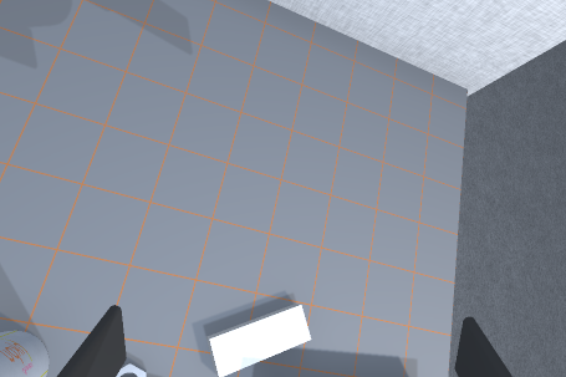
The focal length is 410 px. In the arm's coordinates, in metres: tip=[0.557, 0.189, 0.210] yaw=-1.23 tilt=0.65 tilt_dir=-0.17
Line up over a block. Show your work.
Block: pixel (258, 340)
Where the gripper would land if lowered vertically: (187, 304)
Gap right in the picture ≈ 0.061 m
Gap up in the picture ≈ -0.028 m
Picture right, in the arm's axes = (cos(yaw), sin(yaw)) = (cos(-1.23), sin(-1.23)) = (0.334, -0.942)
Picture up, in the arm's axes = (-sin(yaw), cos(yaw)) = (0.942, 0.334)
Move = gap right × picture right + gap up × picture up = 0.061 × (0.334, -0.942) + (-0.028) × (0.942, 0.334) = (-0.006, -0.067) m
New position = tip + move = (0.557, 0.189) + (-0.006, -0.067) = (0.551, 0.122) m
Distance to move = √((-0.006)² + (-0.067)²) = 0.067 m
Lined up before the move (within 0.02 m)? 0.067 ≥ 0.02, so no
